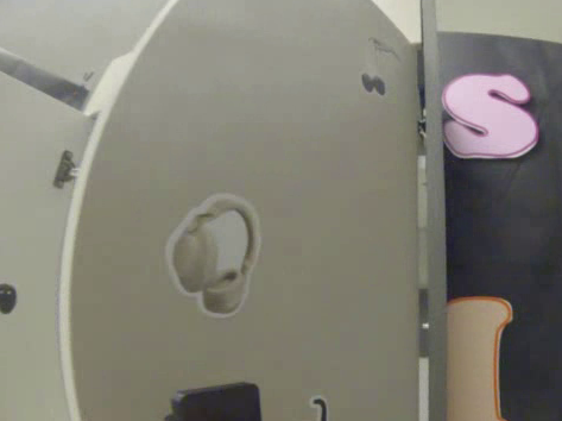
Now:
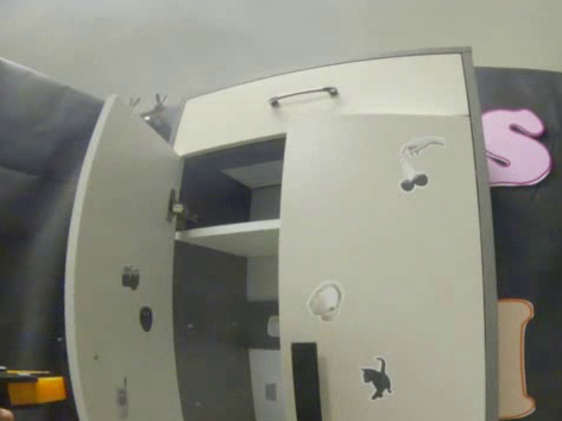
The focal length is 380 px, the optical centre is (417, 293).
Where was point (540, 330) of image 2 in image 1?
[520, 335]
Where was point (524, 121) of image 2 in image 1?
[506, 87]
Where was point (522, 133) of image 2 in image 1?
[503, 100]
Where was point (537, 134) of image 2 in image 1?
[522, 102]
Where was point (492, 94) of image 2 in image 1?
[472, 57]
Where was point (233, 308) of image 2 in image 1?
hidden
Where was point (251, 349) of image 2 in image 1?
hidden
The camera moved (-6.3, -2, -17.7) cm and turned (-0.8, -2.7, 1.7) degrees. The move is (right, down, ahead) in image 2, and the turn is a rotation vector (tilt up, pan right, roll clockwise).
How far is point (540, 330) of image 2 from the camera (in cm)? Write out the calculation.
In image 1: (520, 335)
Lens distortion: too large to triangulate
Depth by eye ≈ 84.3 cm
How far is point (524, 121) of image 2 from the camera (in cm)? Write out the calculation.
In image 1: (506, 87)
Lens distortion: too large to triangulate
Depth by eye ≈ 85.5 cm
